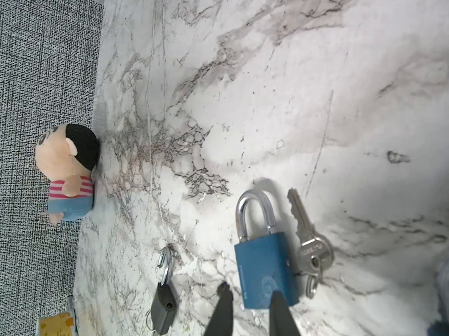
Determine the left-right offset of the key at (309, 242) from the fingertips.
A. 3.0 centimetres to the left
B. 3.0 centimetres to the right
B.
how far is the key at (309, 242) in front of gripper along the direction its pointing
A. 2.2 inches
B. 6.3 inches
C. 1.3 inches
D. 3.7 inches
C.
